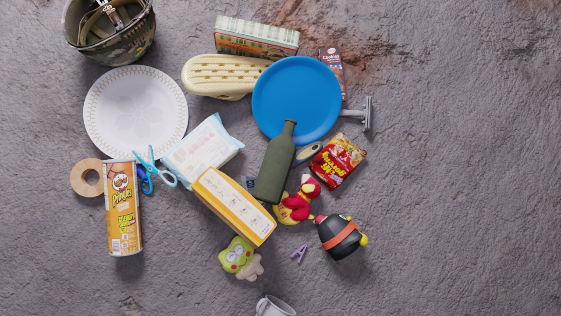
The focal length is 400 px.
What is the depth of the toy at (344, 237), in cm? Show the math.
Edges: (318, 214), (343, 258)
Physical span across the view: about 12.1 cm
Apparent span = sqrt((343 - 318)^2 + (258 - 214)^2) = 51 px
Depth = focal length * physical span / apparent span = 400 * 12.1 / 51 = 94.9 cm
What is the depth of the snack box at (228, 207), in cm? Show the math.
Edges: (200, 175), (268, 236)
Physical span across the view: about 21.0 cm
Apparent span = sqrt((268 - 200)^2 + (236 - 175)^2) = 91 px
Depth = focal length * physical span / apparent span = 400 * 21.0 / 91 = 92.3 cm
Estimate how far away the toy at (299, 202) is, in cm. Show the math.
Edges: (279, 221), (320, 185)
Physical span across the view: about 13.6 cm
Apparent span = sqrt((320 - 279)^2 + (221 - 185)^2) = 55 px
Depth = focal length * physical span / apparent span = 400 * 13.6 / 55 = 98.9 cm
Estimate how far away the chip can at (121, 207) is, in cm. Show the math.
Edges: (118, 159), (126, 256)
Physical span across the view: about 22.5 cm
Apparent span = sqrt((126 - 118)^2 + (256 - 159)^2) = 97 px
Depth = focal length * physical span / apparent span = 400 * 22.5 / 97 = 92.8 cm
